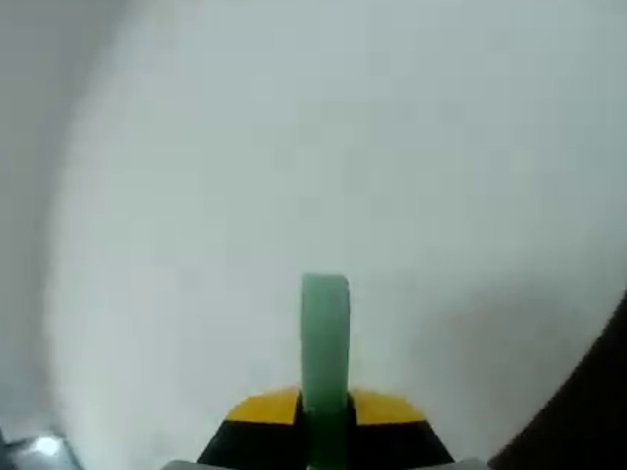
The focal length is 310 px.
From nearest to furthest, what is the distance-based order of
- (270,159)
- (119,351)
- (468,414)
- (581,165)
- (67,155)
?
(581,165)
(468,414)
(270,159)
(119,351)
(67,155)

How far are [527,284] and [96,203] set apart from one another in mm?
971

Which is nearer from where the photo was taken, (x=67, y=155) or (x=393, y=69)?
(x=393, y=69)

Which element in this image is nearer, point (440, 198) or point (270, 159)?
point (440, 198)

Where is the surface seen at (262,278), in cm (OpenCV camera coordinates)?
(-7.3, 6.3, 44.8)

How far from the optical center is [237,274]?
471 mm

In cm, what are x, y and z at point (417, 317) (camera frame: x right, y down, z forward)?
(12.1, 9.6, 34.4)

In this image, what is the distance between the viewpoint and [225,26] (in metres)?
0.496

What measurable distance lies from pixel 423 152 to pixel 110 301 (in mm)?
799

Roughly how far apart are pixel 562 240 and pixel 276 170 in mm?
376

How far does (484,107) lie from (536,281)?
204 millimetres

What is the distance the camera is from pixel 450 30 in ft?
1.022

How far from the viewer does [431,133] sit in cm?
33.4

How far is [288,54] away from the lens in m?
0.426

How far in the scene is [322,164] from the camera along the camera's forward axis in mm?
401

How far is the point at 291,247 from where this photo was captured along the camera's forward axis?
42.4cm

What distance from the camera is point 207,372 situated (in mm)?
512

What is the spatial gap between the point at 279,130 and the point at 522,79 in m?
0.332

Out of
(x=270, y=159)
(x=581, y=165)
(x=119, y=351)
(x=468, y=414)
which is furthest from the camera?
(x=119, y=351)

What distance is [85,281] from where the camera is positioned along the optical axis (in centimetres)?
78.9

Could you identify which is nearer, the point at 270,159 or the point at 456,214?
the point at 456,214

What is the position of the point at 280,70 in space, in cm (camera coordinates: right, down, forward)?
(-5.1, -25.2, 43.3)

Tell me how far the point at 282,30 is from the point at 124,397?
98.7 cm
